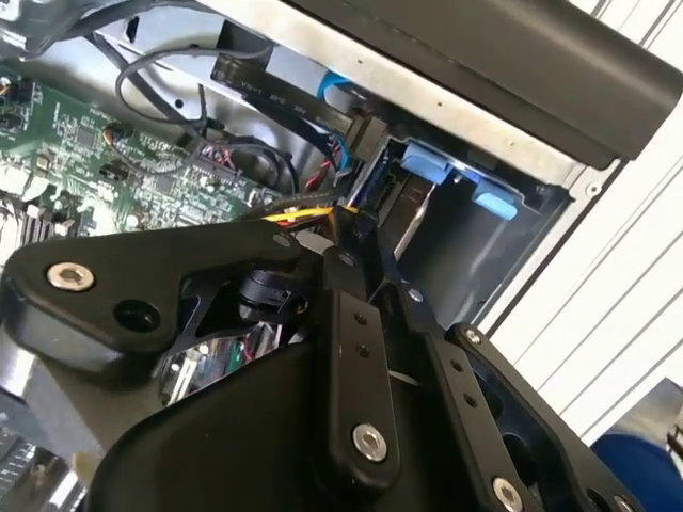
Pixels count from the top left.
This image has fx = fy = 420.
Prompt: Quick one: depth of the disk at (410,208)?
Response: 0.168 m

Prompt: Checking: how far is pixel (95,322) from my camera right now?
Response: 0.063 m

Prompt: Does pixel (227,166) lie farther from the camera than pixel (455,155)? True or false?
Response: True

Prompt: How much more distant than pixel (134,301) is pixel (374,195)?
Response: 0.099 m

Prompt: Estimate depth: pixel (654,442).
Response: 0.805 m

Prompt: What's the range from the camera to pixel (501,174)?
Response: 0.158 m

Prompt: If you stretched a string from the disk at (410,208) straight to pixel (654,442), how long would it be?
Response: 0.939 m

